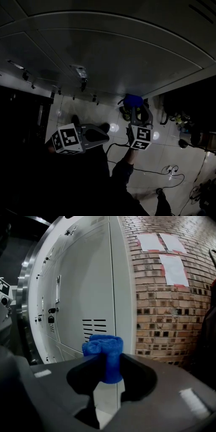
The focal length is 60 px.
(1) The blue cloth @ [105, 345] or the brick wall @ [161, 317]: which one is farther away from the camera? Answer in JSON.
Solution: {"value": "brick wall"}
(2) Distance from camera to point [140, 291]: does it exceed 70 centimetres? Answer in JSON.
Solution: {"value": false}
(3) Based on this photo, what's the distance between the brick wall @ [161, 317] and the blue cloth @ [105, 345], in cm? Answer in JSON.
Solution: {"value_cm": 51.8}
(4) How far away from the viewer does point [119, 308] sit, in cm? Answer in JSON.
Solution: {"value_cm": 10.6}
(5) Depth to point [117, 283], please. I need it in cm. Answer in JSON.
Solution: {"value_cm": 9.9}
